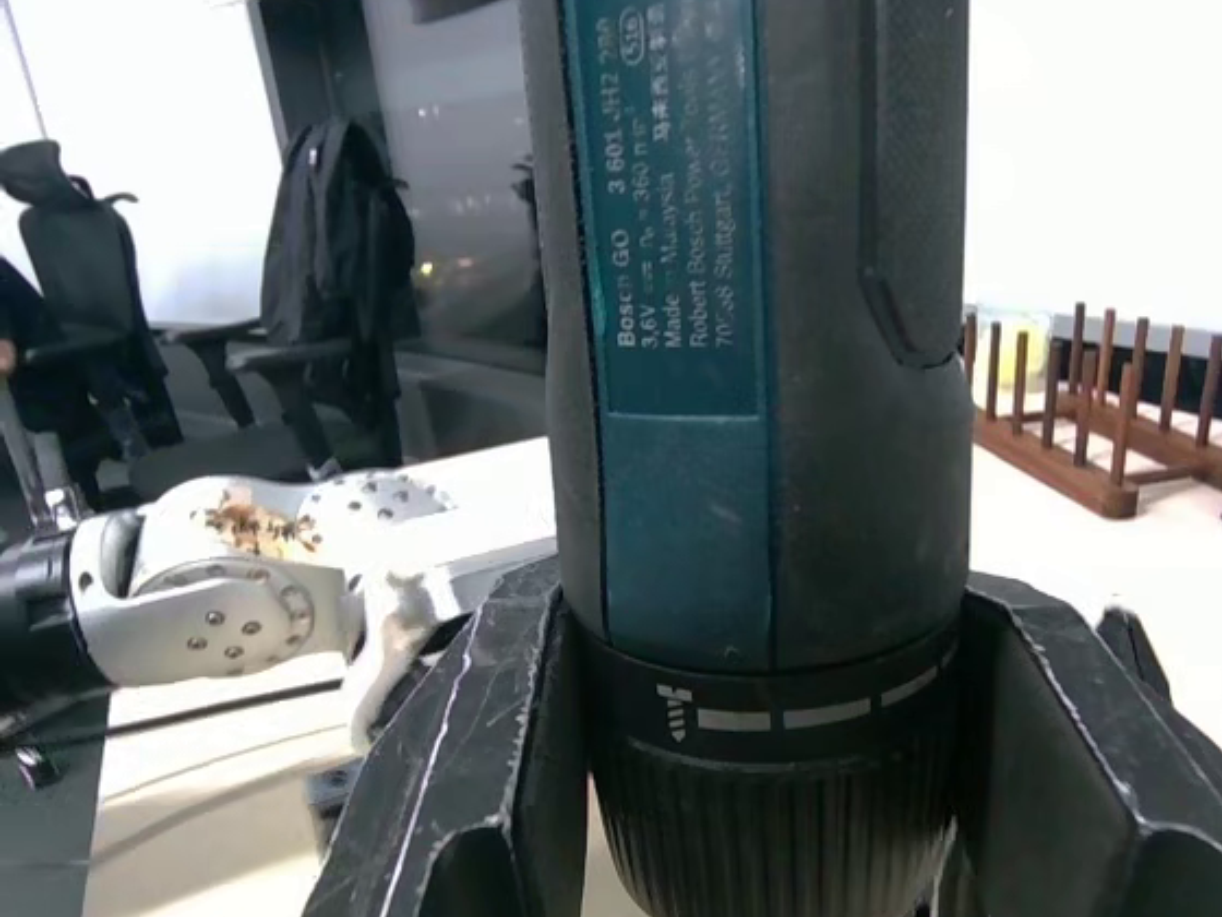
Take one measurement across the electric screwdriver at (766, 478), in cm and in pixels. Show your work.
Real span: about 3.5 cm
Edges: (555, 480), (968, 478)
Apparent span = sqrt((968 - 555)^2 + (480 - 478)^2) = 413 px
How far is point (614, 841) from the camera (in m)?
0.09
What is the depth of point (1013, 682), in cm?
7.3
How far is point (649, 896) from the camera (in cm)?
8.6
